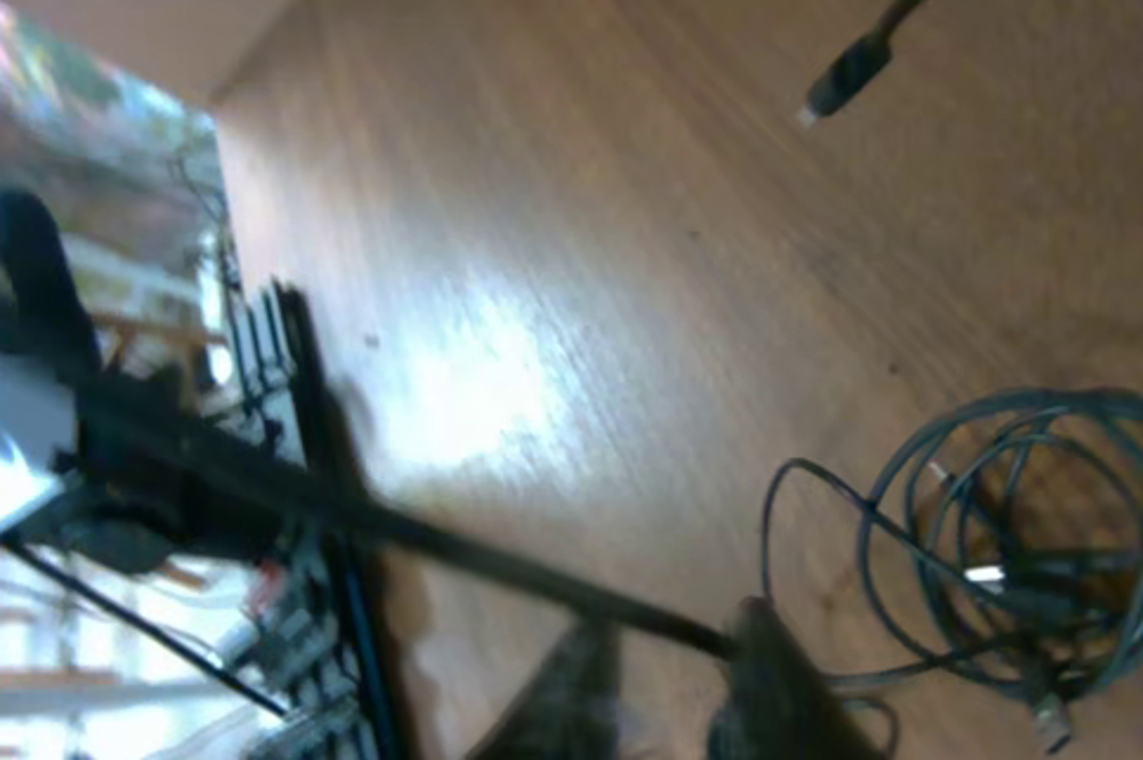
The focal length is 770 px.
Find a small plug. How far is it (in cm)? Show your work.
Location: (863, 60)
Opposite edges: (802, 122), (882, 42)
Size in the image = √((882 − 802)² + (122 − 42)²) = 113 px
Physical size ≈ 5.3 cm
Depth = focal length × physical size / size in the image = 770 × 5.3 / 113 = 36.1 cm
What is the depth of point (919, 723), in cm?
28.2
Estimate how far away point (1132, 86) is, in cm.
31.3
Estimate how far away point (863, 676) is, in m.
0.297
